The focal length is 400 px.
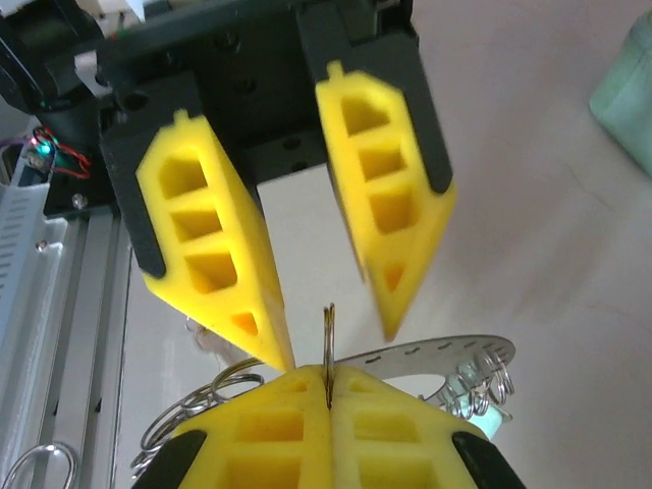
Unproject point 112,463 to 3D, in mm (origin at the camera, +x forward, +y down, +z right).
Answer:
(253, 140, -135)

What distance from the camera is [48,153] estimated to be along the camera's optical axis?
0.39 m

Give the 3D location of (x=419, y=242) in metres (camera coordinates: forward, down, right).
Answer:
(0.093, 0.000, 0.022)

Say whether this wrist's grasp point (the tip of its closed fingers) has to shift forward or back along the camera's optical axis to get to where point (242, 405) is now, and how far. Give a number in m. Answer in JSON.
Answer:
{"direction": "back", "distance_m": 0.022}

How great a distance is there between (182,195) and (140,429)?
23.3cm

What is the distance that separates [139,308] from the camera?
315mm

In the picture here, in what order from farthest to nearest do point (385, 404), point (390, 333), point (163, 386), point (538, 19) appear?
point (538, 19) → point (163, 386) → point (390, 333) → point (385, 404)

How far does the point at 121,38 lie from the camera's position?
0.10 metres

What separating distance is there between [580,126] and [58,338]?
0.52 meters

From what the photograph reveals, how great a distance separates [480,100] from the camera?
17.53 inches

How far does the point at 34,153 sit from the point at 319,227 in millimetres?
287

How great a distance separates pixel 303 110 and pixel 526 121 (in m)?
0.37

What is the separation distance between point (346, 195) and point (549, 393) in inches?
9.82

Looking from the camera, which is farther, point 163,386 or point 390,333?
point 163,386

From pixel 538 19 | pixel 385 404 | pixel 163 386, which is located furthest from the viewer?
pixel 538 19

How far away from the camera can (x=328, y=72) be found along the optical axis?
98mm

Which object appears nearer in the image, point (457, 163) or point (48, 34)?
point (48, 34)

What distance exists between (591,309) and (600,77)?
0.32 meters

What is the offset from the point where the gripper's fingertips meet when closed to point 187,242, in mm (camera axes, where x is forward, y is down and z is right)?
(0, -34, -33)

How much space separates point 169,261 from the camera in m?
0.09

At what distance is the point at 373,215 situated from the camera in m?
0.10

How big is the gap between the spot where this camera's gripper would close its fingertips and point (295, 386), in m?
0.02

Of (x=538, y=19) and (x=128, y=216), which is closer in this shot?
(x=128, y=216)

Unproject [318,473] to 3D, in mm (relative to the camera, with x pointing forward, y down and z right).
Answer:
(54, 31, -1)

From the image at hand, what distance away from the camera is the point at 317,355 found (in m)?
0.29

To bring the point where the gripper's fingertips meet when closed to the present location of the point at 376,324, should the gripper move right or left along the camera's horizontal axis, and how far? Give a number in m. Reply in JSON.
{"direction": "right", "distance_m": 0.038}

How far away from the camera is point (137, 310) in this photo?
0.32m
